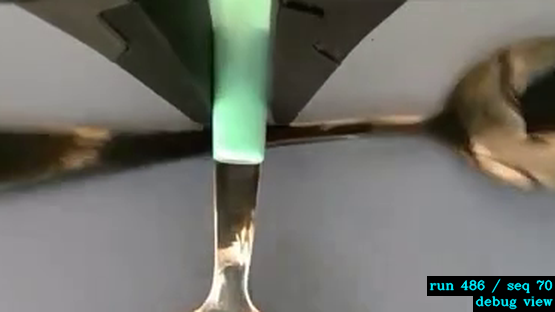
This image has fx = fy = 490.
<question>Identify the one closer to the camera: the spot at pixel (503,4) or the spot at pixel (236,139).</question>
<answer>the spot at pixel (236,139)</answer>
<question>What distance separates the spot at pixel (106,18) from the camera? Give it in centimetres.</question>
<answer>6.4 cm</answer>
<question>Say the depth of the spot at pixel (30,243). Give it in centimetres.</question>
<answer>10.1 cm</answer>
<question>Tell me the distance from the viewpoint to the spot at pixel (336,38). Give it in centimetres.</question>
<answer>6.9 cm</answer>
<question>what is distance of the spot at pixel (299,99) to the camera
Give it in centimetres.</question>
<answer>9.2 cm</answer>
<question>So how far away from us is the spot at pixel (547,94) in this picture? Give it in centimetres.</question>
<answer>11.9 cm</answer>
